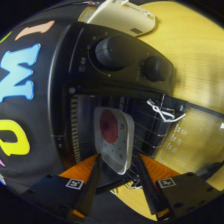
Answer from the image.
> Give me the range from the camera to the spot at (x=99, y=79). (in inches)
3.4 inches.
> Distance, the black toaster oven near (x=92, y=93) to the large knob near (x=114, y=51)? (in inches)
approx 1.9 inches
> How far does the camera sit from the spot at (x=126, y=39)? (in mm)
About 75 millimeters from the camera.
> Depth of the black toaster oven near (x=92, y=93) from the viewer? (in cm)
Somewhere near 9.0 centimeters.
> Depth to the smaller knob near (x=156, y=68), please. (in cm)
The smaller knob near (x=156, y=68) sits about 9.8 centimeters away.
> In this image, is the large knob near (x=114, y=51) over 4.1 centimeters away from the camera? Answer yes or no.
Yes.
